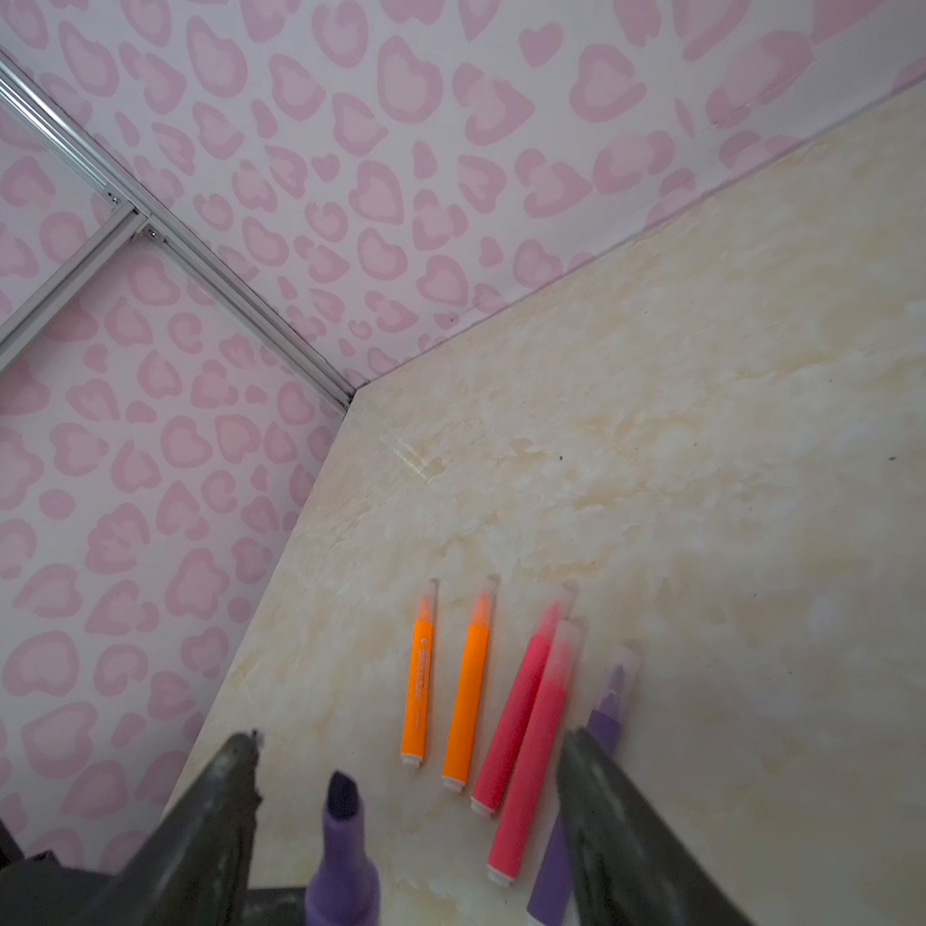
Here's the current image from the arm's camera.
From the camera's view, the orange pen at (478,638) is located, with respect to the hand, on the right.
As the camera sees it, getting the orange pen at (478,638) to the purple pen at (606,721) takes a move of 0.05 meters right, 0.01 meters down and 0.09 meters back.
